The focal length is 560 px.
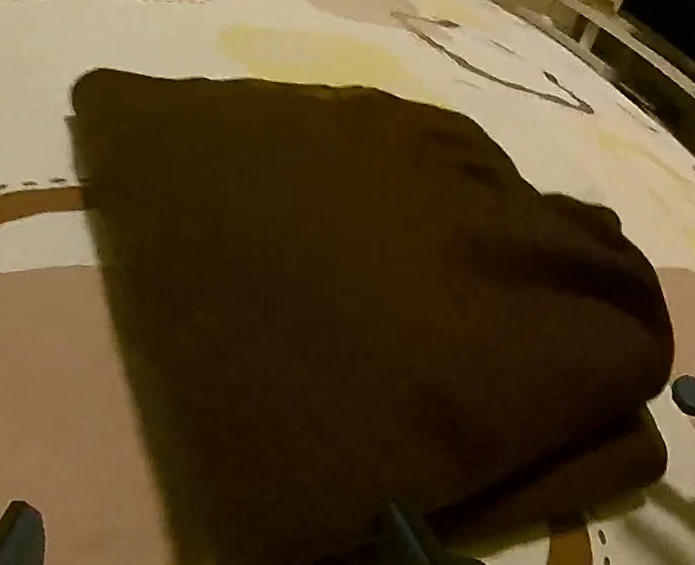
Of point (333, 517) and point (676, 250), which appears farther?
point (676, 250)

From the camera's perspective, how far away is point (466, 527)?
0.521ft

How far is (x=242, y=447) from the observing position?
130mm

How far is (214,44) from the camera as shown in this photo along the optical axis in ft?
1.314

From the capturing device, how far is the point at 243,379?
14.4 cm

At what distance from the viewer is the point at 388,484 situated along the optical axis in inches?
5.19

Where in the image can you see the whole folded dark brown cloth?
(349,319)

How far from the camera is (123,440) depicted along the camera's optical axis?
0.146m

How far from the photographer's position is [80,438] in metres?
0.140

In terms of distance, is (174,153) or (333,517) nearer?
(333,517)

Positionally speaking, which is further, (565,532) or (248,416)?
(565,532)

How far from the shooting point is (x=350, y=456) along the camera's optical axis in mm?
134

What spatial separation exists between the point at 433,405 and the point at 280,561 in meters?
0.062

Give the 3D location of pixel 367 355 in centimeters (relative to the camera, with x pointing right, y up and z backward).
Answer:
(0.6, -2.1, -16.0)

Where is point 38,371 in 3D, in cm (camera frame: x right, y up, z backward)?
(-9.4, -2.6, -15.1)

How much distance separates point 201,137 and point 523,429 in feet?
0.564

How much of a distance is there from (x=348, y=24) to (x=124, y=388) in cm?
51.0

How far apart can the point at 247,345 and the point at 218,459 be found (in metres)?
0.036
